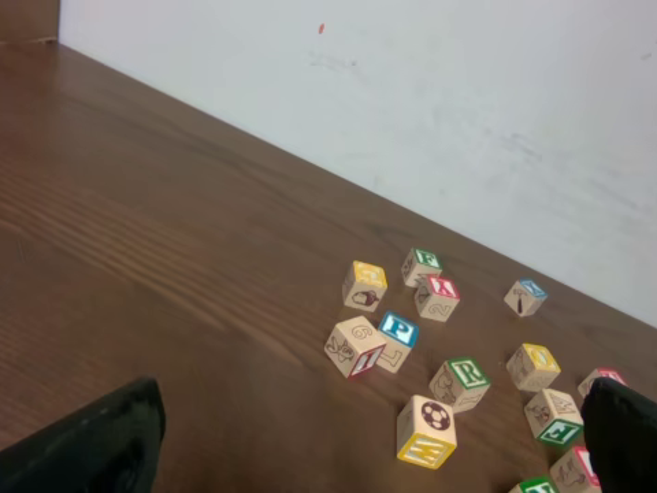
distance from camera to the surface at <178, 400>? 27.2 centimetres.
Is the surface at <531, 158> less than 75 centimetres from the camera? Yes.
How much further from the camera does the surface at <467, 464> appear to be than the surface at <106, 412>? 22.0 centimetres.
From where the camera is, is the surface at <370, 421> the more distant one compared to the surface at <288, 307>? No.
Is the surface at <398, 282> more distant from the camera than 93 centimetres? No.
